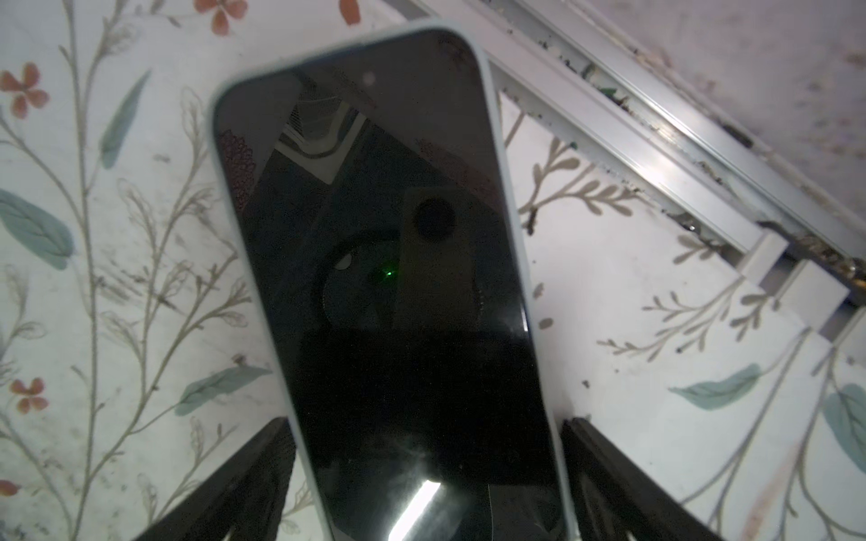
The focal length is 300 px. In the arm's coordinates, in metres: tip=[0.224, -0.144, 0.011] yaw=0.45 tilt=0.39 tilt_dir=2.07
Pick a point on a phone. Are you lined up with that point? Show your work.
Phone: at (359, 141)
Spot straight below the gripper: (427, 435)
Gap right in the image ≈ -0.017 m
Gap up in the image ≈ 0.080 m
Image right, in the arm's axes = (cos(yaw), sin(yaw)) = (cos(0.45), sin(0.45)) = (0.900, 0.435)
Image up, in the arm's axes = (-sin(yaw), cos(yaw)) = (-0.435, 0.900)
Move = gap right · image right + gap up · image up = -0.017 · (0.900, 0.435) + 0.080 · (-0.435, 0.900) = (-0.050, 0.065) m
New position = tip + move = (0.224, -0.144) + (-0.050, 0.065) = (0.174, -0.079) m
Length of the move = √((-0.050)² + 0.065²) = 0.082 m
Lined up (within 0.02 m)? 0.082 ≥ 0.02, so no
